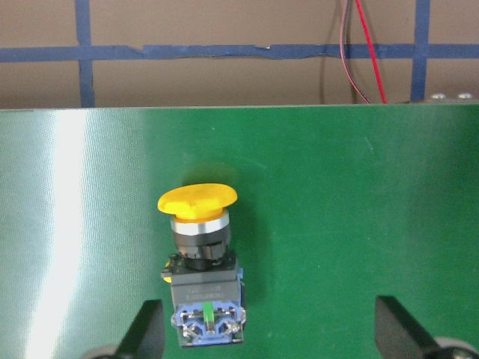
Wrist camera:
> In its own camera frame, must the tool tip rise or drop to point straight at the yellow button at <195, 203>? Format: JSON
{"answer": "up"}
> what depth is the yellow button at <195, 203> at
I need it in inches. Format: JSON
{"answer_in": 6.5}
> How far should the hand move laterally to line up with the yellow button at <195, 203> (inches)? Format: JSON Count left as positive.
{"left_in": 1.3}
